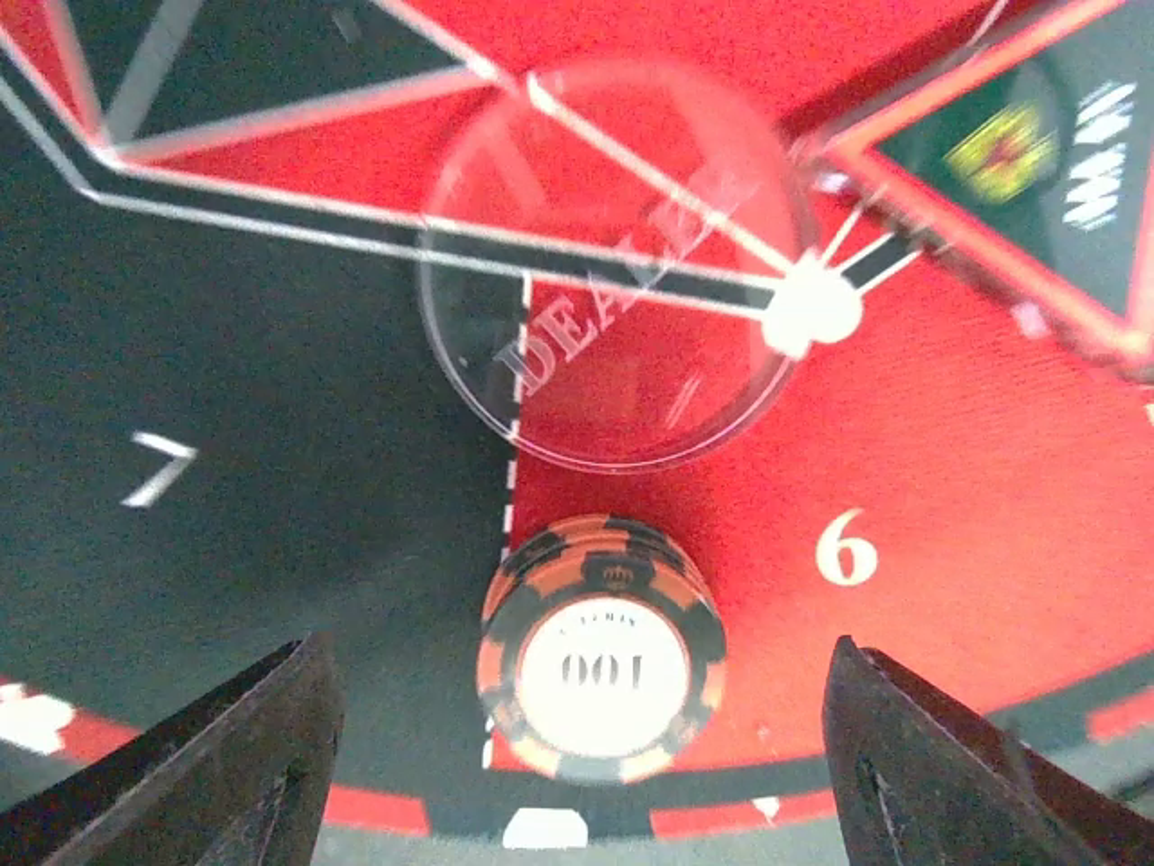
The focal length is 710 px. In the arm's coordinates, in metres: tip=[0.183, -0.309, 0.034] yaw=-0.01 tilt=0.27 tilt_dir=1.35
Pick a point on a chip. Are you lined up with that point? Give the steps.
Chip: pixel (603, 644)
Spot straight below the gripper: (578, 631)
Offset right in the picture ~ 0.003 m
Offset up in the picture ~ -0.002 m
Picture right, in the arm's axes = (cos(yaw), sin(yaw)) = (cos(-0.01), sin(-0.01)) = (1.000, -0.010)
Picture up, in the arm's axes = (-sin(yaw), cos(yaw)) = (0.010, 1.000)
Move = offset right * picture right + offset up * picture up = 0.003 * (1.000, -0.010) + (-0.002) * (0.010, 1.000) = (0.003, -0.002) m
Goal = tip + move = (0.183, -0.309) + (0.003, -0.002) = (0.186, -0.311) m
Distance to move = sqrt(0.003**2 + (-0.002)**2) = 0.004 m
Lined up (within 0.02 m)? 0.004 < 0.02, so yes
